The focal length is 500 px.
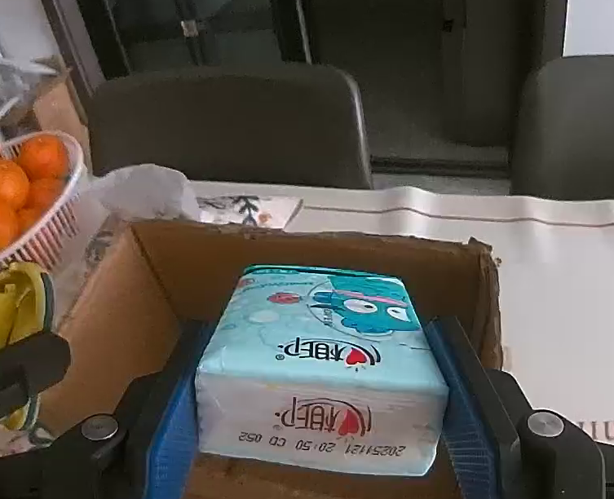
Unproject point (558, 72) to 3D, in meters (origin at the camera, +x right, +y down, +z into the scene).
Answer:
(0.269, -0.184, 0.463)

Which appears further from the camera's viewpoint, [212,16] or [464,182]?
[464,182]

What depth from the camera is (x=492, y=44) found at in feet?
4.53

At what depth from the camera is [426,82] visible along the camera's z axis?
1991mm

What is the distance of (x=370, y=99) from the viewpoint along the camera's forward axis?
1.97 meters

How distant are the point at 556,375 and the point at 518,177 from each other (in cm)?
24.8

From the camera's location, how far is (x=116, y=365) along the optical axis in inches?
12.37

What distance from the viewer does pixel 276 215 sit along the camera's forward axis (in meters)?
0.47

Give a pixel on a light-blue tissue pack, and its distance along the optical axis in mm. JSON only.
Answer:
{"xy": [320, 359], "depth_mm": 101}

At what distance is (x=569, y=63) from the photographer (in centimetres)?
46.1

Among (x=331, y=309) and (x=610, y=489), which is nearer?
(x=610, y=489)

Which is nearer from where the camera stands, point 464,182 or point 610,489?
point 610,489

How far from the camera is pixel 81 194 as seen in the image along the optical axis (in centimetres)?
52.7

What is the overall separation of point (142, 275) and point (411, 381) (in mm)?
277

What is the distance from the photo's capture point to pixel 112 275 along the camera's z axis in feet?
1.00

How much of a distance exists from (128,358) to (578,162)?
48.0cm

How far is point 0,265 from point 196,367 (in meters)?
0.45

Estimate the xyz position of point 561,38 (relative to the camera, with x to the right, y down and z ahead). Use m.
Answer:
(0.647, -0.521, 1.074)
